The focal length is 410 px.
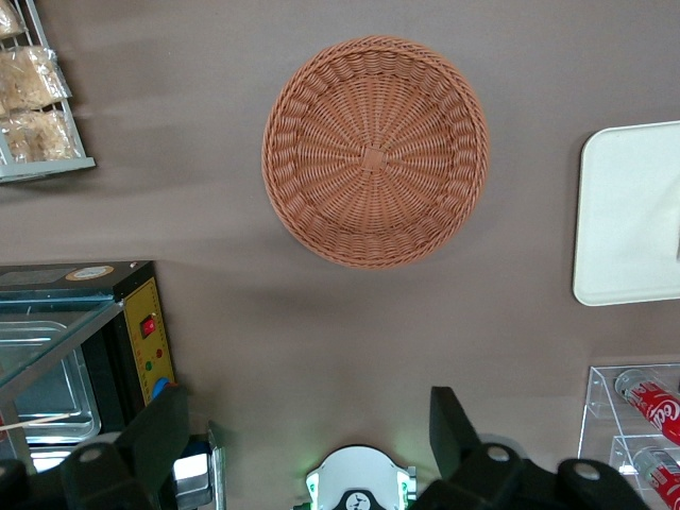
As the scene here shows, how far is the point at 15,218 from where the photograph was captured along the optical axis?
62.6 centimetres

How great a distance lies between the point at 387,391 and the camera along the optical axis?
27.75 inches

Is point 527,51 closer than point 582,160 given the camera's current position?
Yes

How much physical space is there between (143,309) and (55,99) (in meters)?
0.30

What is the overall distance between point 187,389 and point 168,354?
0.08 meters

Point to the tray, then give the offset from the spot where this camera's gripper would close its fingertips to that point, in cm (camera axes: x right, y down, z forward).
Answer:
(639,214), offset (44.6, -12.1, 43.7)

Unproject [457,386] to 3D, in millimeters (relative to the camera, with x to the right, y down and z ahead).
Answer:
(195, 214, 699)

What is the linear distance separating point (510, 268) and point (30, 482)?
0.63 metres

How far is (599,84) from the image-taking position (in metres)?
0.55

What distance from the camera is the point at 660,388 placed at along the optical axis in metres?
0.63

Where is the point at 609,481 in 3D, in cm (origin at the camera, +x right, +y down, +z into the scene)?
(6.0, 5.0, 9.2)

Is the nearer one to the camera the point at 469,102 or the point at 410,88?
the point at 469,102

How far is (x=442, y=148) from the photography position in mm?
564

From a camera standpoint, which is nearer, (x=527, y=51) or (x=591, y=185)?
(x=527, y=51)

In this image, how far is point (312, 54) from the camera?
0.55 meters

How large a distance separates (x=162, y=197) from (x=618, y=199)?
0.67m

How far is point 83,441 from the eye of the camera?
578 mm

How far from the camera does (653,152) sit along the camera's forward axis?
574mm

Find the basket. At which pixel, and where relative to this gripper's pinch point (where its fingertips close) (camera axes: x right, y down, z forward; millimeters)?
(375, 151), offset (57, -204, 407)
